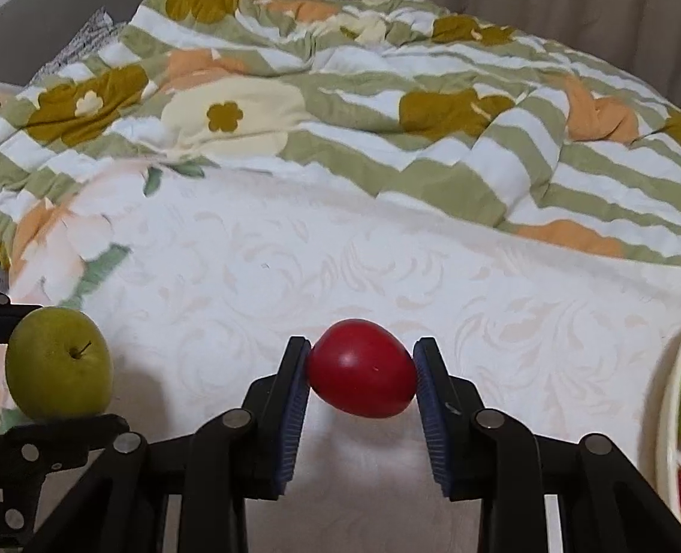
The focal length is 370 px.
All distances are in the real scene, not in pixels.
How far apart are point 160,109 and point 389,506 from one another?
2.382ft

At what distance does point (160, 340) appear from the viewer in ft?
0.637

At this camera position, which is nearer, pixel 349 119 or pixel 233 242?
pixel 233 242

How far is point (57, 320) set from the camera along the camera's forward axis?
0.375 feet

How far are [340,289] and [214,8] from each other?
88.8cm

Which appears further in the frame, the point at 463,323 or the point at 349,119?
the point at 349,119

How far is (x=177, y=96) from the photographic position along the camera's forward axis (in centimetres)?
60.0

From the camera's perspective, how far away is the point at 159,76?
0.671 metres

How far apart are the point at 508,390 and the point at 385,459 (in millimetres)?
71

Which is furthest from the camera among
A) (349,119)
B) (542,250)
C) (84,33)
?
(84,33)

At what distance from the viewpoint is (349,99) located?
58.5 cm

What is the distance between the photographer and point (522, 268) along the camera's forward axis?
20.6 cm

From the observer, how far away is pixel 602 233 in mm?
404

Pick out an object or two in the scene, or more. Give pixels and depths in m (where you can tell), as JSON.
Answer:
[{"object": "rumpled quilt", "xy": [359, 118], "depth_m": 0.562}, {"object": "small red fruit", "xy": [362, 369], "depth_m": 0.105}, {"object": "bed", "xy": [417, 278], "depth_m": 0.207}, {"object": "white oval dish", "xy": [671, 388]}]

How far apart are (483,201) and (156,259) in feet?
1.158

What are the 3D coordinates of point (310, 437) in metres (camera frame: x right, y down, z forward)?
(-0.015, 0.077, 0.164)

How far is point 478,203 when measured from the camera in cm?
40.4

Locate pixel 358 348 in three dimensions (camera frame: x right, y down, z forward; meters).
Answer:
(0.005, 0.021, 0.108)
